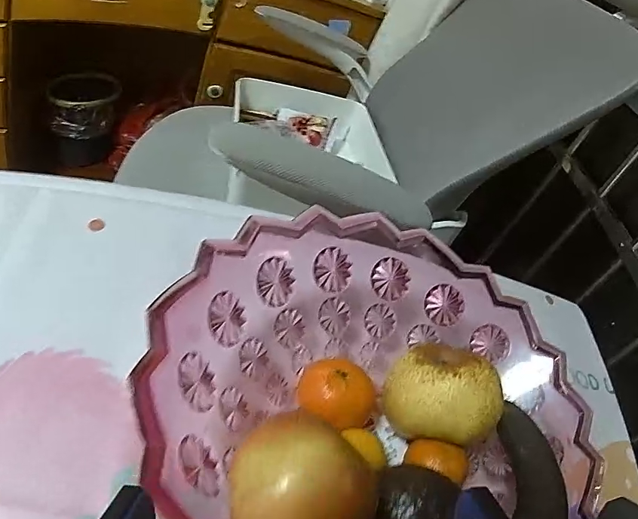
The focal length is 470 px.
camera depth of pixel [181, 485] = 15.8 cm
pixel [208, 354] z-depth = 22.5 cm
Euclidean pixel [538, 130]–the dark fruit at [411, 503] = 43.1 cm
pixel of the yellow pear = [441, 394]
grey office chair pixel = [490, 66]
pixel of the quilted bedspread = no quilted bedspread in view
